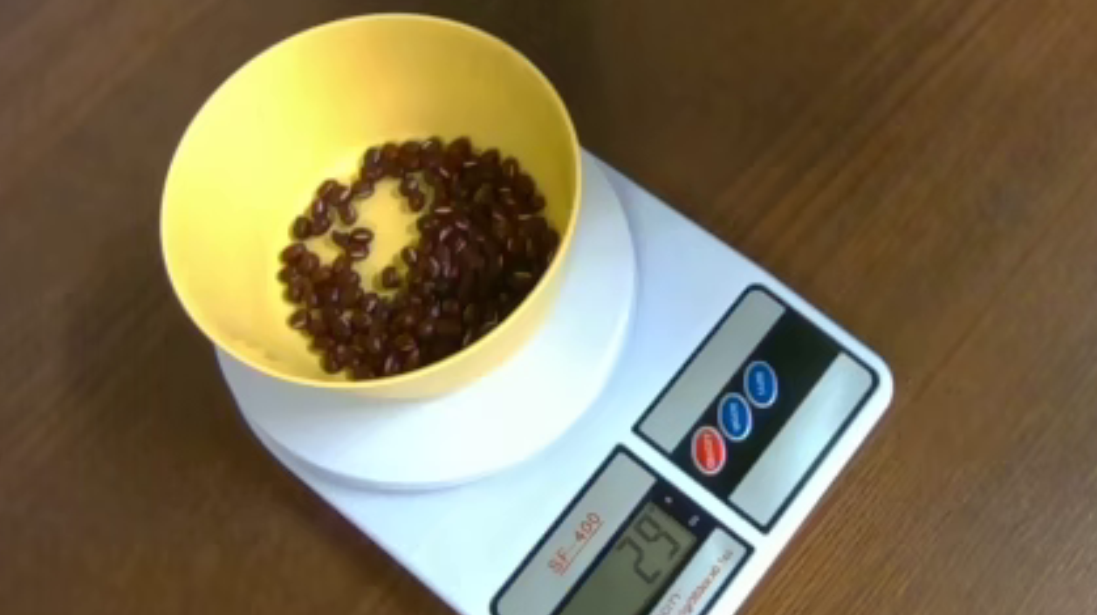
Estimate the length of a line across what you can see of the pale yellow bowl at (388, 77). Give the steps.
Physical span ≈ 11.5 cm
Opposite edges: (337, 388), (405, 17)
Apparent span = √((405 − 337)² + (388 − 17)²) = 377 px
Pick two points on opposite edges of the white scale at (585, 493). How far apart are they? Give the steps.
Physical span ≈ 15.0 cm
Opposite edges: (411, 571), (689, 224)
Apparent span = √((689 − 411)² + (571 − 224)²) = 445 px
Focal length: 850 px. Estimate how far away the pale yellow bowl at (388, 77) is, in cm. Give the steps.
Distance = focal length × physical span / apparent span = 850 × 11.5 / 377 = 25.9 cm
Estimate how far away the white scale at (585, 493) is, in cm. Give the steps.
Distance = focal length × physical span / apparent span = 850 × 15.0 / 445 = 28.7 cm
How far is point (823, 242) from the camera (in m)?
0.322
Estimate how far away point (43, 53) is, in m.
0.364
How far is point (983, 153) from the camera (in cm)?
33.1
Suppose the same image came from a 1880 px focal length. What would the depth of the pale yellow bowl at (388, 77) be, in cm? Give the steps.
Distance = focal length × physical span / apparent span = 1880 × 11.5 / 377 = 57.3 cm
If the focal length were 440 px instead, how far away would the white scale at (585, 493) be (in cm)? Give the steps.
Distance = focal length × physical span / apparent span = 440 × 15.0 / 445 = 14.8 cm
